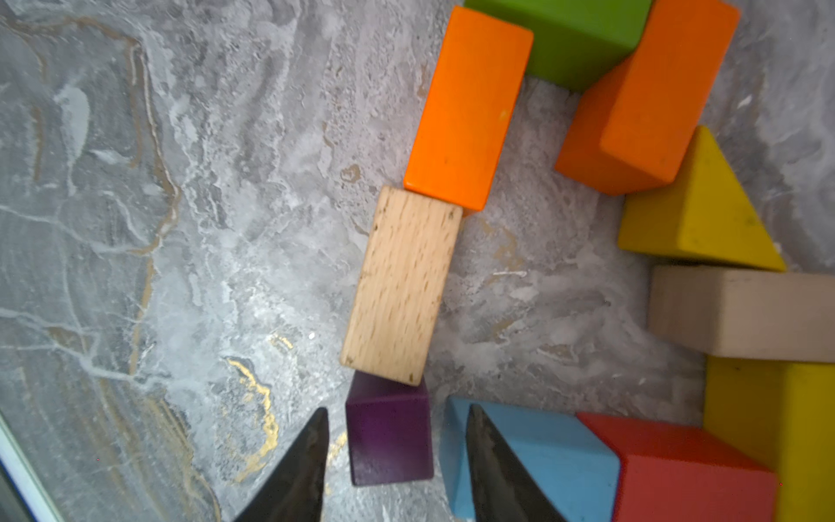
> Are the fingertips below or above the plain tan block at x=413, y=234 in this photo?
below
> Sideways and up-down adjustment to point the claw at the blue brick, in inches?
right 2.4 / down 0.8
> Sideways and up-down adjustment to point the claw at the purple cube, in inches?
left 0.2 / up 0.1
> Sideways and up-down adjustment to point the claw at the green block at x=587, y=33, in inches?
right 2.4 / up 4.2
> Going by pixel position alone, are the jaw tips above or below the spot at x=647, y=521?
above
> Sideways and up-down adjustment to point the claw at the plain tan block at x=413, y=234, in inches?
right 0.1 / up 2.0
